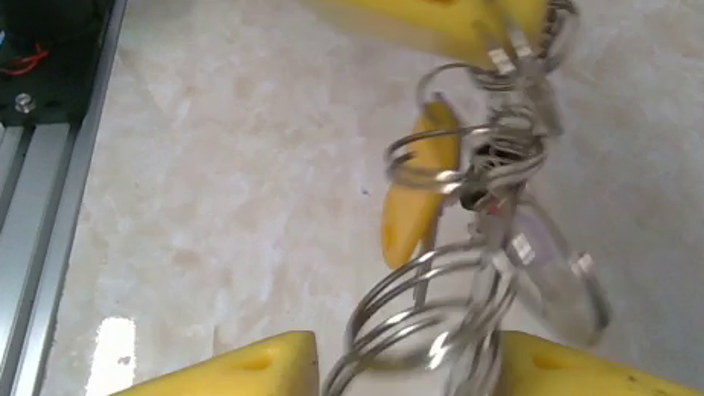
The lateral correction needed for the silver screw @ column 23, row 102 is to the left.
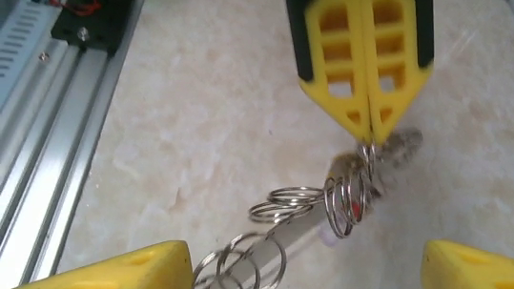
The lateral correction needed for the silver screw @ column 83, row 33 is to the left.
